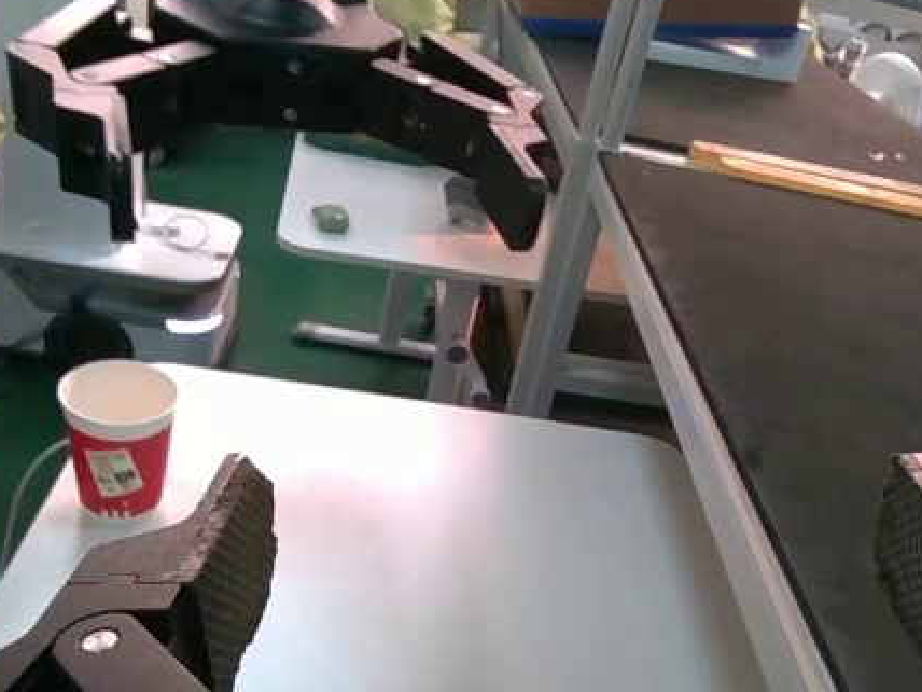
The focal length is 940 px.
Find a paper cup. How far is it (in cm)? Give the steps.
Pixel: (119, 393)
Opposite edges: (111, 361), (142, 513)
Span in pixels = sqrt((142 - 111)**2 + (513 - 361)**2) = 155 px
True span ~ 11.4 cm
Distance = focal length * true span / span in pixels = 940 * 11.4 / 155 = 69.1 cm
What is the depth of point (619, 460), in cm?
90.7
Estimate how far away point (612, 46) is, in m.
0.939
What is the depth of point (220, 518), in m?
0.128
